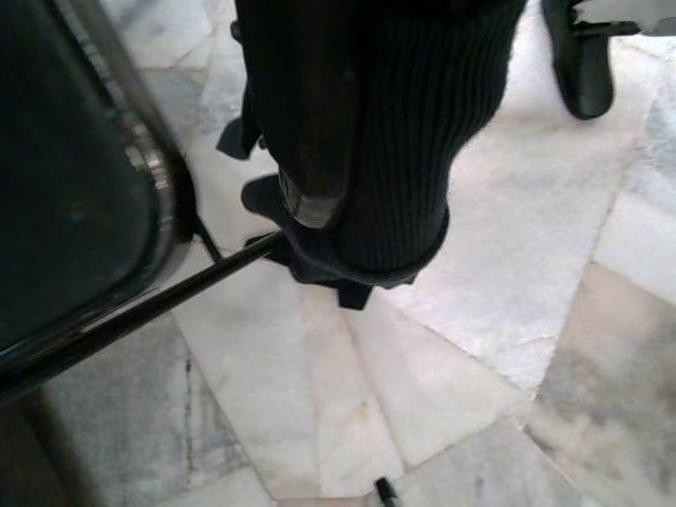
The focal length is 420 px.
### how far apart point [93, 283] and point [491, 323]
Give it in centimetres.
Just about 55.3 cm.

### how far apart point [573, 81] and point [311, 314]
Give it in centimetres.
Just about 49.9 cm.

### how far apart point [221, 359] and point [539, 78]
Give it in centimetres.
Just about 63.8 cm.

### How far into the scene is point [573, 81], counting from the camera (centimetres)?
Its depth is about 57.6 cm.

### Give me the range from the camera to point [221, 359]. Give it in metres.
It's 0.675 m away.

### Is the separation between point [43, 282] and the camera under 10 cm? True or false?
False

